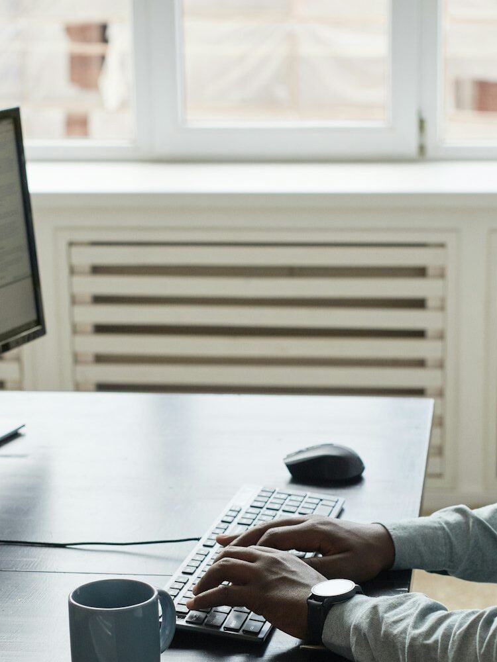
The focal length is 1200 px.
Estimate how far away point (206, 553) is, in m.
1.39
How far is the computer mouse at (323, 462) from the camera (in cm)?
162.7
